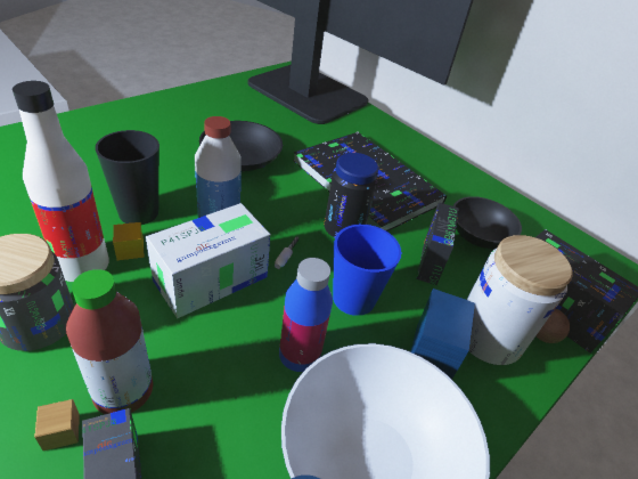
* **which nearer the monitor @ 359,10 vs the bottle @ 59,185:** the bottle
* **farther from lens, the spot at 187,102 or the spot at 357,164:** the spot at 187,102
* **the box @ 438,243 camera depth:** 59.0 centimetres
* **depth to the spot at 325,89:** 100.0 centimetres
* **measured distance the monitor @ 359,10 to the box @ 438,243:** 47.1 centimetres
* **the spot at 581,406 distance from viewpoint:** 155.4 centimetres
* **estimated depth of the spot at 80,193:** 49.6 centimetres
* **distance the spot at 80,193 to the bottle @ 59,185:** 2.4 centimetres
